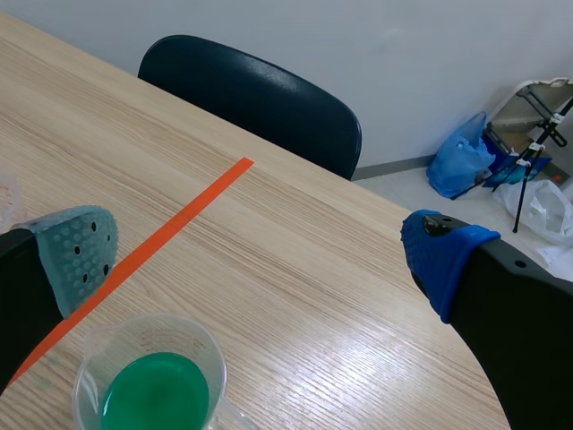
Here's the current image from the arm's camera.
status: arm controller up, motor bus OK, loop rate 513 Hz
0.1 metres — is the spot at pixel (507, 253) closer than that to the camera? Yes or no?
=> yes
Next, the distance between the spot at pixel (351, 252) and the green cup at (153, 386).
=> approximately 0.272 metres
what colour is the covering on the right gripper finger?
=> blue
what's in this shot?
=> A wrist or gripper view of a wood-grain table with a clear cup of green liquid, a strip of orange tape, and a dark chair behind it.
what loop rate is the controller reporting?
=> 513 Hz
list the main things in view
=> gripper fingers, table, cup, tape strip, chair, plastic bags, tripod-like stand
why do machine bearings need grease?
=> Grease cuts friction and wear between the moving parts and helps keep dirt and moisture out.
